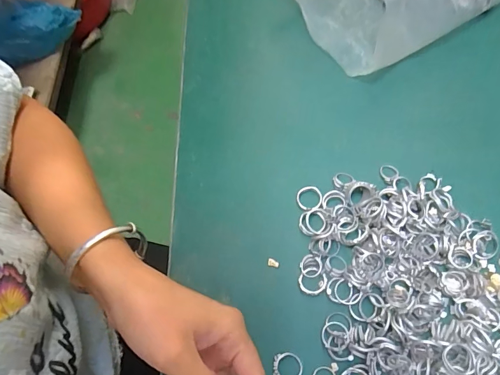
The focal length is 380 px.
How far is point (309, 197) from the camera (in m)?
0.329
